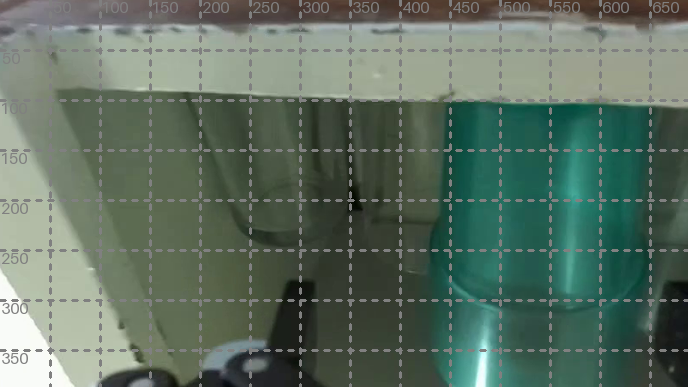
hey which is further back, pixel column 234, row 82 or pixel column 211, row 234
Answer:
Pixel column 211, row 234.
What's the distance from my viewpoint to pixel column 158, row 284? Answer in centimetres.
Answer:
31.5 cm.
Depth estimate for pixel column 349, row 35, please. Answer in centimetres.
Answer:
17.7 cm.
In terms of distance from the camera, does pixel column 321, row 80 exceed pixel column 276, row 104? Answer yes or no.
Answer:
No.
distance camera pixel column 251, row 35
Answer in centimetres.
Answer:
18.5 cm.
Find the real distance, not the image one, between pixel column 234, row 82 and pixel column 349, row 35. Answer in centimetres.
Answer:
4.0 cm.
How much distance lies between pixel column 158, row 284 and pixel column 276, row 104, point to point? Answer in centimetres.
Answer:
10.8 cm.
